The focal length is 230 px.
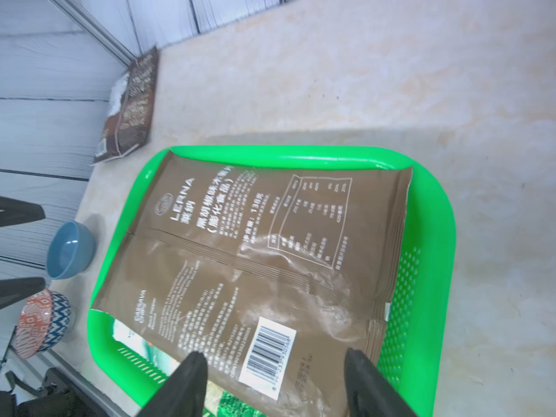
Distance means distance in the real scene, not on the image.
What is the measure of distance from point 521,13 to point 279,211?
13.14 inches

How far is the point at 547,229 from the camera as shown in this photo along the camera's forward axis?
20.4 centimetres

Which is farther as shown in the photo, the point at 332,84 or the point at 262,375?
the point at 332,84

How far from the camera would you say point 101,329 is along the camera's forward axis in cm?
28.1

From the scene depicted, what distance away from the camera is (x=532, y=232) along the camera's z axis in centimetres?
20.8

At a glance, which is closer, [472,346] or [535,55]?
[472,346]

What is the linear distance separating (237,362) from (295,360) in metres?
0.048

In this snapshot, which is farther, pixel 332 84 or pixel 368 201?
pixel 332 84

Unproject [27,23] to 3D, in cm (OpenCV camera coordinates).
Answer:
(-54.8, -37.7, 53.1)

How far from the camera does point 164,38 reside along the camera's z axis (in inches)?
23.94

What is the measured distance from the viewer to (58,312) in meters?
0.412

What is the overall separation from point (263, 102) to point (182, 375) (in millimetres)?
390

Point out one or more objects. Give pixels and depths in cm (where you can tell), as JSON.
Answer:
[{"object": "olive-brown bag", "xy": [254, 260], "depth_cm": 20.3}, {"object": "blue bowl", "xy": [70, 248]}, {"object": "orange patterned bowl", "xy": [41, 325], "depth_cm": 40.6}]

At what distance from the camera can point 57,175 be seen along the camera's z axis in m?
0.577

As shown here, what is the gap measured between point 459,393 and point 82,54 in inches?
36.75

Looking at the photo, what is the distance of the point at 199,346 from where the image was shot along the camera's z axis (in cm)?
19.4

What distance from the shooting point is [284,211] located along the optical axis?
20.2 centimetres

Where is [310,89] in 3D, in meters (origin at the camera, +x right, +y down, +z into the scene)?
(0.050, -0.166, 0.362)
